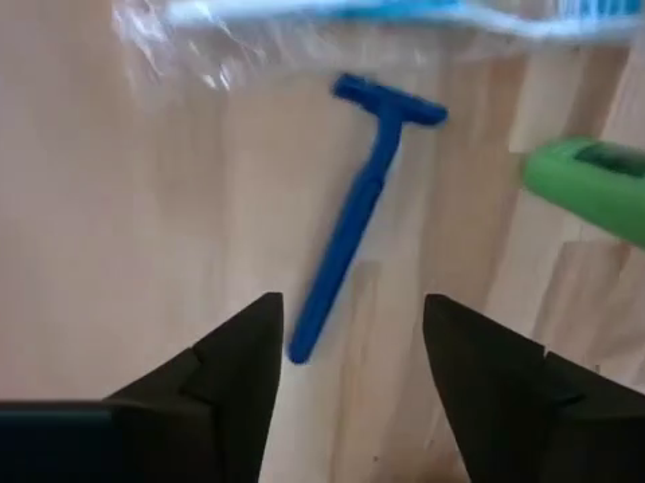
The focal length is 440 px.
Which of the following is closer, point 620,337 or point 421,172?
point 421,172

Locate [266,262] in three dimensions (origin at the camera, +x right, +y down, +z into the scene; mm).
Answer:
(-21, 8, 161)

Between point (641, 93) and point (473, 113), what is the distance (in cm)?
7.7

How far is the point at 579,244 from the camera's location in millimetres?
197

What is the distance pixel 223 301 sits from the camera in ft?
0.534

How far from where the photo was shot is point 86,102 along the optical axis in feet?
0.416

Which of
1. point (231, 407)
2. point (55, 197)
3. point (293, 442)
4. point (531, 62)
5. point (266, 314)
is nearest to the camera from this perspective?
point (231, 407)

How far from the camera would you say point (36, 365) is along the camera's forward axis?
154 millimetres

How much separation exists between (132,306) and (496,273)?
0.488 ft

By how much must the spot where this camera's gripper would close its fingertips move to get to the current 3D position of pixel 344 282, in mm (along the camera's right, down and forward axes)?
(0, -4, 63)

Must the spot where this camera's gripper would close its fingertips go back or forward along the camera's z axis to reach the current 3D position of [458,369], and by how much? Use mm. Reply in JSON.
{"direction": "back", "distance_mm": 22}

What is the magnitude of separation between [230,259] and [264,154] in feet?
0.130

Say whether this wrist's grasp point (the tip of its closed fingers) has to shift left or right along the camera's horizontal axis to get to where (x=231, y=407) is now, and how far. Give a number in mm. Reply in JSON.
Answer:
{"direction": "left", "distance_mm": 22}

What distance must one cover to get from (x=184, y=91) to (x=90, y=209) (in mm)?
49

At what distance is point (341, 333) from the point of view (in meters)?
0.182

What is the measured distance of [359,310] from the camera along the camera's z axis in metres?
0.180

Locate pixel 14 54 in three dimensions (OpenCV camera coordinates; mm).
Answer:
(-85, -52, 118)

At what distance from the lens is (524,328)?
20.9 cm

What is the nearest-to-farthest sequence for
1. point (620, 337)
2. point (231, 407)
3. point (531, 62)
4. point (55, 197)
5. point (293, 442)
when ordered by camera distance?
point (231, 407) → point (55, 197) → point (531, 62) → point (293, 442) → point (620, 337)

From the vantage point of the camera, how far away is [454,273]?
18.5 centimetres

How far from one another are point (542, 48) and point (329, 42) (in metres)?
0.078

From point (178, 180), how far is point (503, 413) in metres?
0.115

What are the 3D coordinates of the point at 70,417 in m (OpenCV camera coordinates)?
(-0.020, 0.014, 0.034)

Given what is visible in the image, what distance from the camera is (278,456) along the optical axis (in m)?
0.200

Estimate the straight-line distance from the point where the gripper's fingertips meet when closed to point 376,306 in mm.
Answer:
74

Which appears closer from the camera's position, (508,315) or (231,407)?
(231,407)

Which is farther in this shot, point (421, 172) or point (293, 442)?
point (293, 442)
